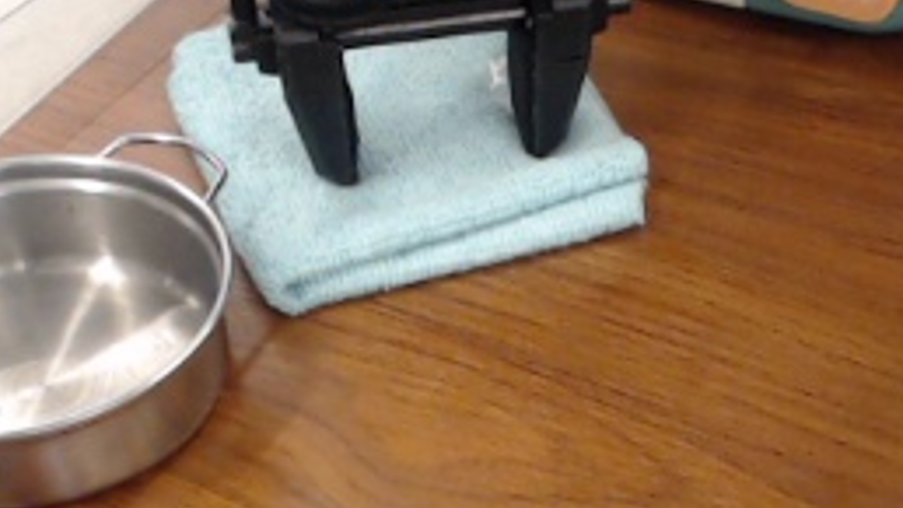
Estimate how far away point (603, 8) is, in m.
0.54
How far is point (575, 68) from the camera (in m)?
0.54
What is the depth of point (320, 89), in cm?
52.9
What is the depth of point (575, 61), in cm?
54.2
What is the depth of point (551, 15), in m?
0.53
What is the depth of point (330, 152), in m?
0.55
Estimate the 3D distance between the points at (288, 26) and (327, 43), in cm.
1.0
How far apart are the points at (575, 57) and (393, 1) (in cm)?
4.8
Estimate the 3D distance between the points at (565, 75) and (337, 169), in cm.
6.4
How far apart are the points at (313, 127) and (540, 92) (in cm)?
5.9
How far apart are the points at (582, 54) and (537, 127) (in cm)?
2.7
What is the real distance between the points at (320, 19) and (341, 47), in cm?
0.9
